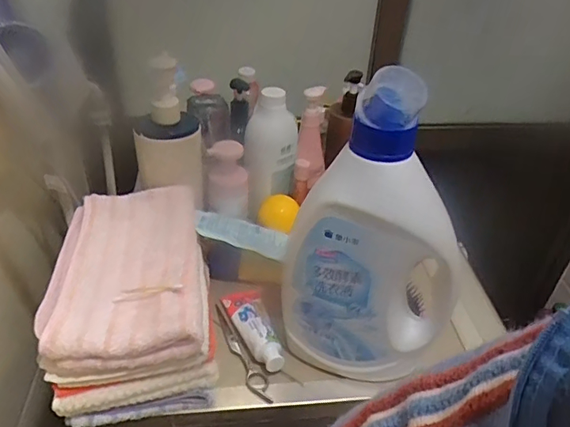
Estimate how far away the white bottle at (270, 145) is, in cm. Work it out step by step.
Opposite edges: (277, 87), (252, 219)
Physical size ~ 20.1 cm
Apparent size = sqrt((277 - 252)**2 + (219 - 87)**2) = 134 px
Focal length ~ 490 px
Depth = focal length * physical size / apparent size = 490 * 20.1 / 134 = 73.5 cm
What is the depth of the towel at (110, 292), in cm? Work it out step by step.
Opposite edges: (96, 195), (96, 375)
Physical size ~ 20.5 cm
Apparent size = 375 - 195 = 180 px
Depth = focal length * physical size / apparent size = 490 * 20.5 / 180 = 55.8 cm
